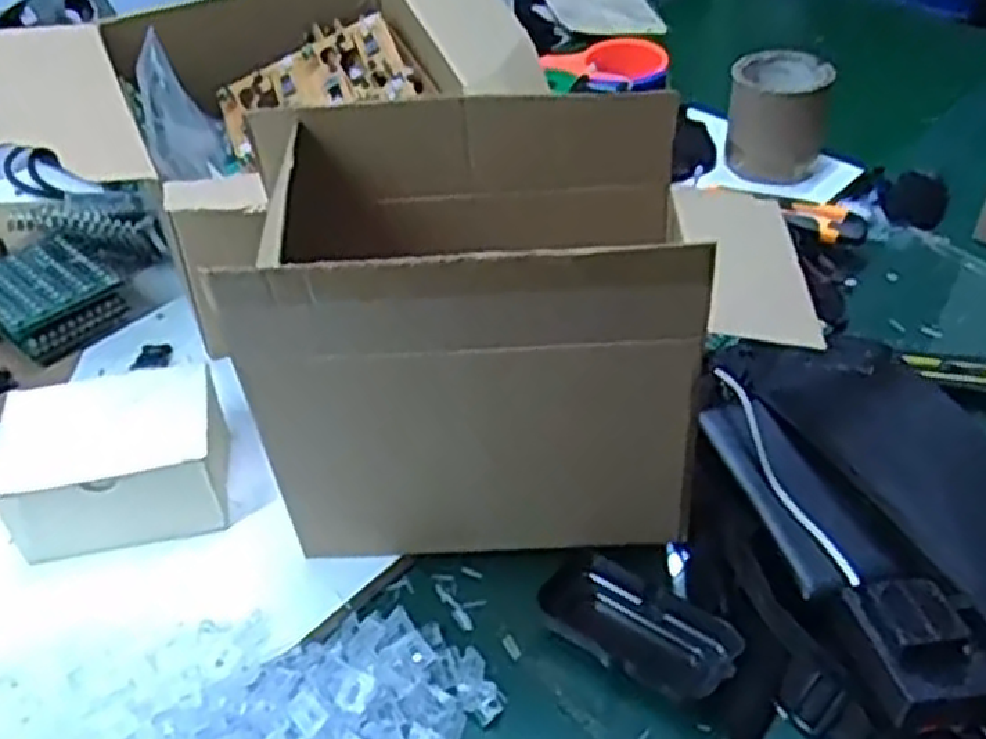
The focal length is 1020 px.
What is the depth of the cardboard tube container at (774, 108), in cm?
88.9
